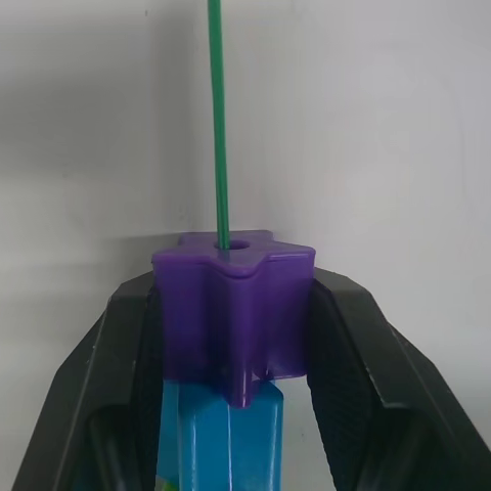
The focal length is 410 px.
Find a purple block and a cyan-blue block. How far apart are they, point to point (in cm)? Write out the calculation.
Purple block: at (232, 304), depth ≈ 7.6 cm
Cyan-blue block: at (217, 445), depth ≈ 8.8 cm
Difference across the image ≈ 3.3 cm
Depth difference = 8.8 - 7.6 = 1.2 cm
Straight-line distance = √(difference across the image² + depth difference²) = √(3.3² + 1.2²) = 3.5 cm
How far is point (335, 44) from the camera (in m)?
0.094
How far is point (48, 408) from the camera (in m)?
0.061
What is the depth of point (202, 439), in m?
0.088
